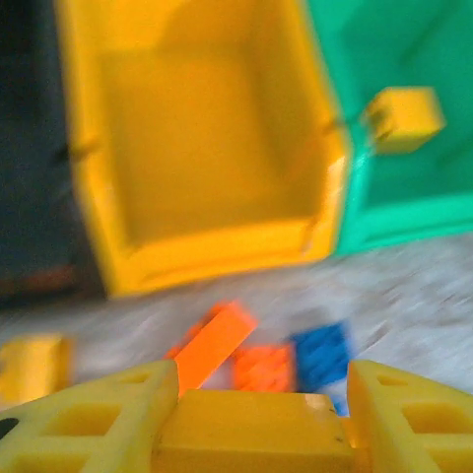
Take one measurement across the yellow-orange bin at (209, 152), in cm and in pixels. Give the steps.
Real span ≈ 12.1 cm
Edge pixels: (70, 149), (335, 124)
Span in pixels = √((335 - 70)² + (149 - 124)²) = 266 px
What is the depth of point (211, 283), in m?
0.237
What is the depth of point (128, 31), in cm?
24.6
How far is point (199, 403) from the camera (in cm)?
8.4
